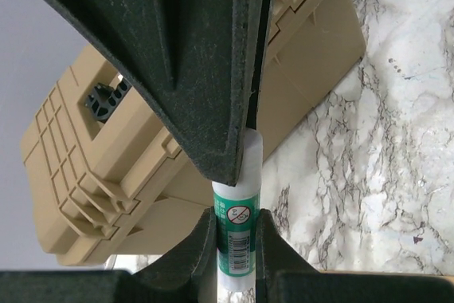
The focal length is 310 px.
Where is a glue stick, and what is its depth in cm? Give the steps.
Position in the image: (236, 203)
Edges: (215, 208), (258, 211)
Size in pixels = √((258 - 215)² + (211 - 208)²) = 43 px
Real size ≈ 1.8 cm
Depth = focal length × real size / size in pixels = 310 × 1.8 / 43 = 13.0 cm
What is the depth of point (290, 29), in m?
0.285
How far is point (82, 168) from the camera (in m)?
0.314
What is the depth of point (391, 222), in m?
0.349
